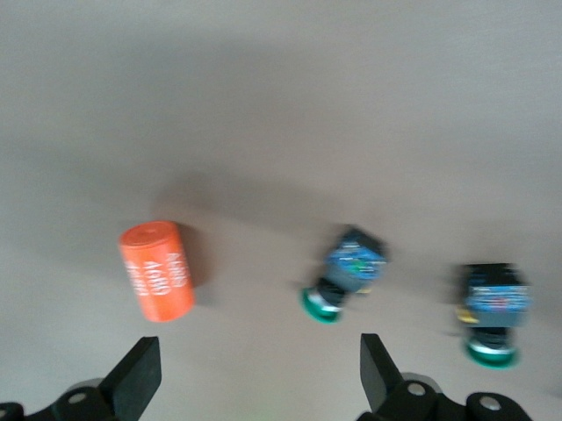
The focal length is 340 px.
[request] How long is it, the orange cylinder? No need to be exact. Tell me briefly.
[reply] Estimated 9 centimeters.
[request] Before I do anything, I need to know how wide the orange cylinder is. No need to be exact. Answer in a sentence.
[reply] That'd be about 5 centimeters.
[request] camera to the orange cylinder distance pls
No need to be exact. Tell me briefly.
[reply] Maybe 27 centimeters.
